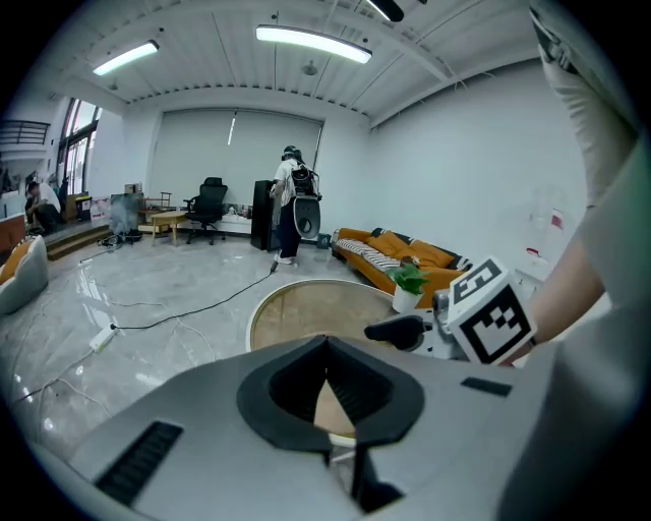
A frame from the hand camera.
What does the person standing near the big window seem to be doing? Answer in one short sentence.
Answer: They seem to be carrying or moving a large black speaker-like object.
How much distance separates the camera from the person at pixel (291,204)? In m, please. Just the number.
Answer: 1.71
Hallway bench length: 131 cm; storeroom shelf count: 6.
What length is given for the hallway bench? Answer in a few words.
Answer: 131 cm
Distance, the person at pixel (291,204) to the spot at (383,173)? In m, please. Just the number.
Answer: 1.95
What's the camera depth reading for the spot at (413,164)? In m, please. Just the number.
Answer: 1.89
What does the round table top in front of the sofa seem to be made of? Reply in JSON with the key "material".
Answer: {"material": "glass"}
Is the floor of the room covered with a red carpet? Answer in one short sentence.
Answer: No, the floor is shiny and grey.
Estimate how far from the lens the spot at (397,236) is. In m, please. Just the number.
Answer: 2.09
